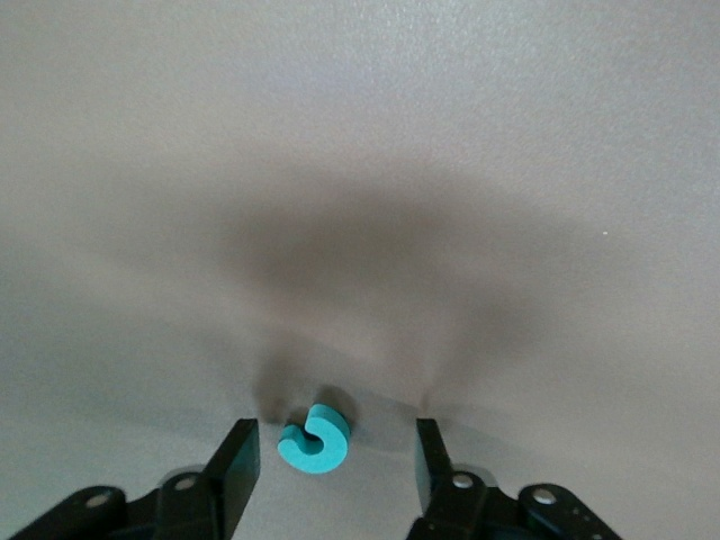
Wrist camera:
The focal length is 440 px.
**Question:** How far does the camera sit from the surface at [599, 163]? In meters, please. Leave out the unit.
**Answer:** 0.124

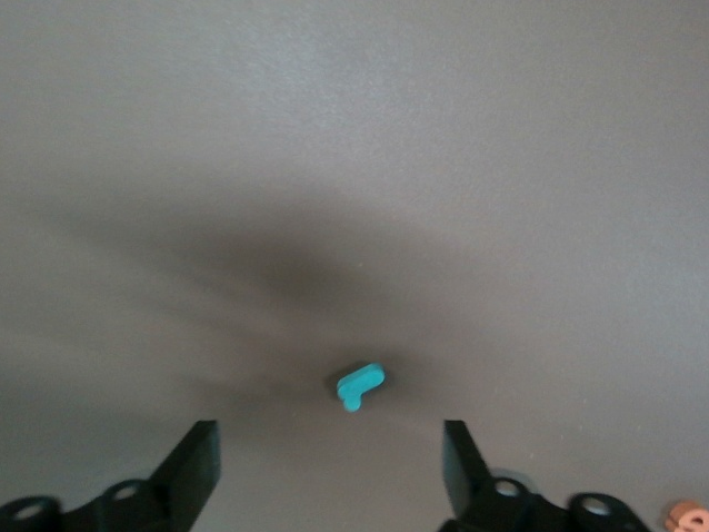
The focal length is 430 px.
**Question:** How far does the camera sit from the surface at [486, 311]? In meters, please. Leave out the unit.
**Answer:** 0.227

